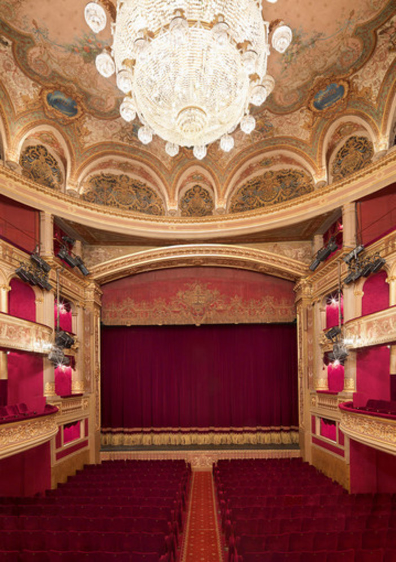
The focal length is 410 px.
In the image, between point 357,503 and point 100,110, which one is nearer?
point 357,503

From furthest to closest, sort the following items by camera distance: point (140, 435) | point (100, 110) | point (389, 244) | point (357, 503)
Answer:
point (140, 435)
point (100, 110)
point (389, 244)
point (357, 503)

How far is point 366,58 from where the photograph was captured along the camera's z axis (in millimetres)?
10055

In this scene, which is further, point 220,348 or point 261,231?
point 220,348

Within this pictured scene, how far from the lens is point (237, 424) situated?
15414 millimetres

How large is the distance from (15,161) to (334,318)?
1011cm

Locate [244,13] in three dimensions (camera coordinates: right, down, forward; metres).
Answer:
(0.65, -3.73, 5.67)

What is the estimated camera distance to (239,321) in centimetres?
1480

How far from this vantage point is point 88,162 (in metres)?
13.1

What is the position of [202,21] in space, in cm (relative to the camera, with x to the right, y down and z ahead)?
(7, -373, 583)

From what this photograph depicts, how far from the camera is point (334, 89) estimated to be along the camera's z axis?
1104 cm

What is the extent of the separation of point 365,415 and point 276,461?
5.97 m

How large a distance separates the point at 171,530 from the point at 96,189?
35.0 ft

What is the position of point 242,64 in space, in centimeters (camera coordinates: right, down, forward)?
(63, -302, 567)

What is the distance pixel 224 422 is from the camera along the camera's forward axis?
610 inches

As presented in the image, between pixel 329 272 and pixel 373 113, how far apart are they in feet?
14.5

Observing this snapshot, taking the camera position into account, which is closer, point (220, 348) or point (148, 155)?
point (148, 155)

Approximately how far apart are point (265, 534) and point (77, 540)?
2.39 metres

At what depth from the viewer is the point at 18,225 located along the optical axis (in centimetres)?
1095

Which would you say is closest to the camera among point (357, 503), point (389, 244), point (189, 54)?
point (189, 54)

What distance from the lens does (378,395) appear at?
9.77 metres

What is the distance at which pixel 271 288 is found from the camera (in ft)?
49.2

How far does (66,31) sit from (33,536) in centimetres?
996
